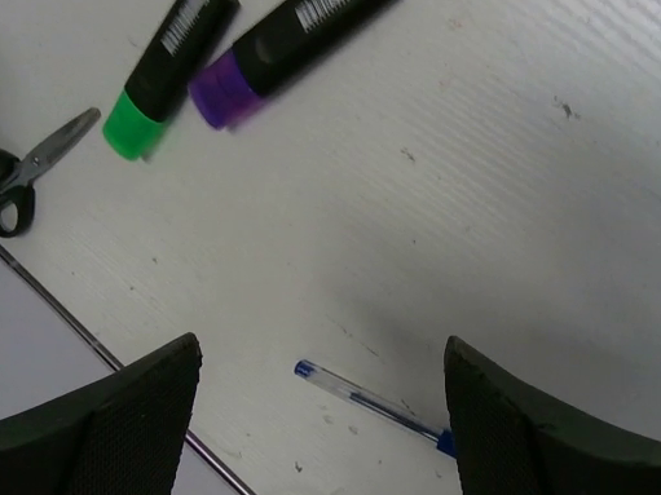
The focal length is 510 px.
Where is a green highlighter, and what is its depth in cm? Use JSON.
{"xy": [202, 13], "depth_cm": 22.5}
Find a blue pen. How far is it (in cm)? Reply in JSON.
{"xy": [325, 379], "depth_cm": 27.7}
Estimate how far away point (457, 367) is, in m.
0.130
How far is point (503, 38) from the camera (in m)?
0.182
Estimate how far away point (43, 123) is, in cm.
32.0
